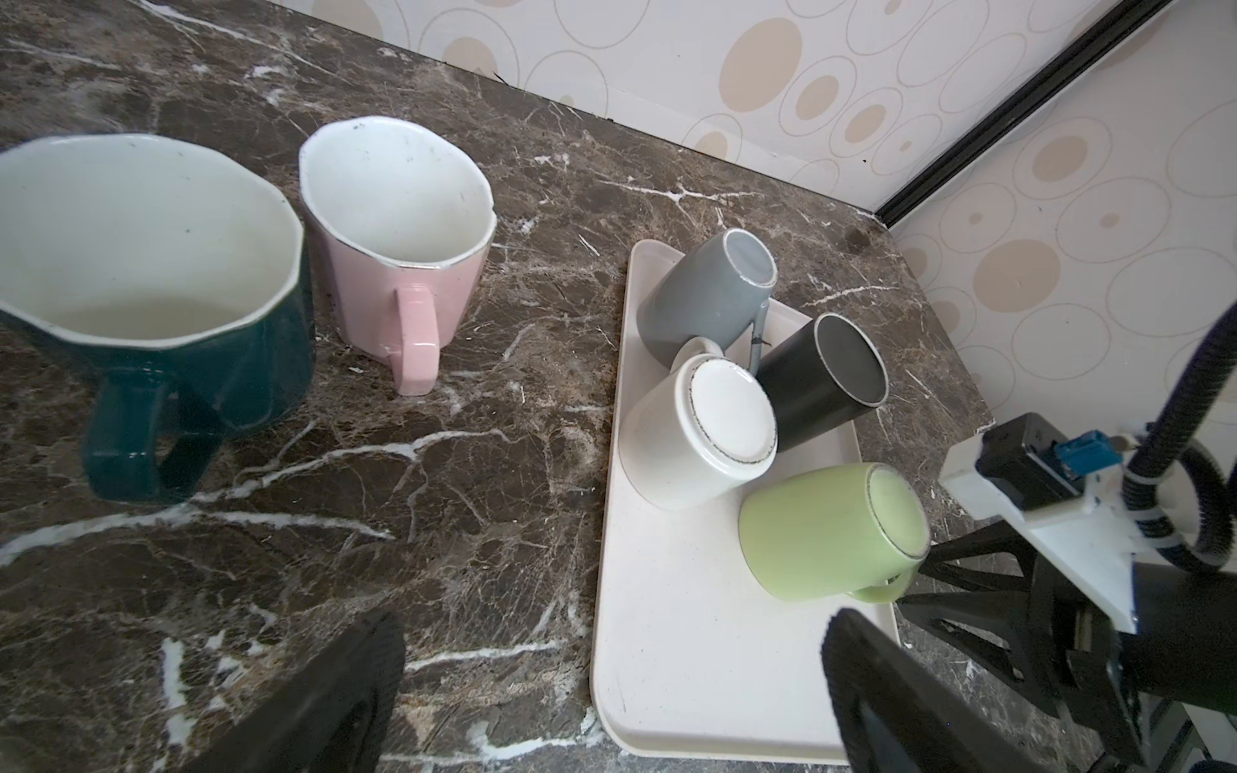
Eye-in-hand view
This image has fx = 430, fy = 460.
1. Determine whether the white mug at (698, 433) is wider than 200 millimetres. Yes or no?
no
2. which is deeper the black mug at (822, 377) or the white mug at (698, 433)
the black mug
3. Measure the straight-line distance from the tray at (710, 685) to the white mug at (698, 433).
157 millimetres
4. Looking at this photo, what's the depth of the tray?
280 millimetres
